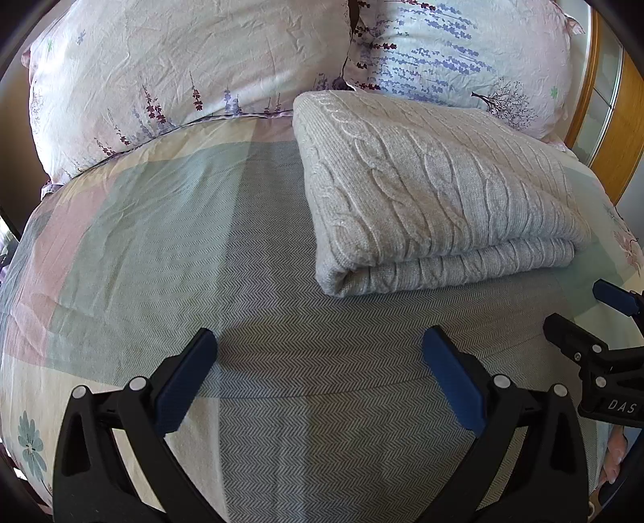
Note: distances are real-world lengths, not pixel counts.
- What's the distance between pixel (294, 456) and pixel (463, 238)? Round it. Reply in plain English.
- The real-world distance between pixel (294, 456) and pixel (463, 238) is approximately 12 cm.
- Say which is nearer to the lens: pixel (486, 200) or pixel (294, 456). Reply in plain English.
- In this photo, of pixel (486, 200) and pixel (294, 456), the one closer to the camera is pixel (294, 456).
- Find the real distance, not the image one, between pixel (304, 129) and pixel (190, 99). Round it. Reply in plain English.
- The segment joining pixel (304, 129) and pixel (190, 99) has a length of 19 cm.
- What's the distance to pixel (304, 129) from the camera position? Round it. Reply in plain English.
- The distance between the lens and pixel (304, 129) is 13 cm.
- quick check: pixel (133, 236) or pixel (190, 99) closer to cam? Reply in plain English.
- Looking at pixel (133, 236) and pixel (190, 99), what sits nearer the lens is pixel (133, 236).
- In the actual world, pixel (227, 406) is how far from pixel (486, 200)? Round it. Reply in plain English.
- A straight line from pixel (227, 406) to pixel (486, 200) would be 15 cm long.
